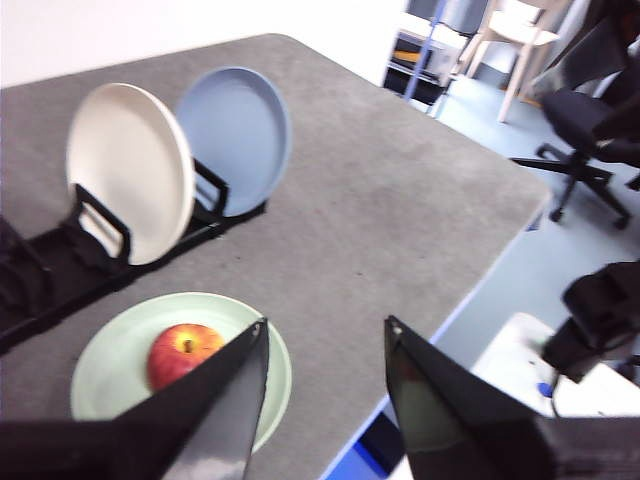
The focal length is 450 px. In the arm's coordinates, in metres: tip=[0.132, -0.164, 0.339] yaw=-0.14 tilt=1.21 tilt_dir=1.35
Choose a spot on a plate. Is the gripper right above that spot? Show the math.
Plate: pixel (110, 365)
Where the gripper would land: below the picture
Offset right in the picture ≈ -0.152 m
Offset up in the picture ≈ 0.175 m
Picture right, in the arm's axes = (cos(yaw), sin(yaw)) = (cos(-0.14), sin(-0.14)) = (0.990, -0.140)
Picture up, in the arm's axes = (-sin(yaw), cos(yaw)) = (0.140, 0.990)
Move = offset right × picture right + offset up × picture up = -0.152 × (0.990, -0.140) + 0.175 × (0.140, 0.990) = (-0.126, 0.195) m
Target = tip + move = (0.132, -0.164) + (-0.126, 0.195) = (0.006, 0.031) m
Length of the move = √((-0.126)² + 0.195²) = 0.232 m
Lined up (within 0.02 m)? 0.232 ≥ 0.02, so no
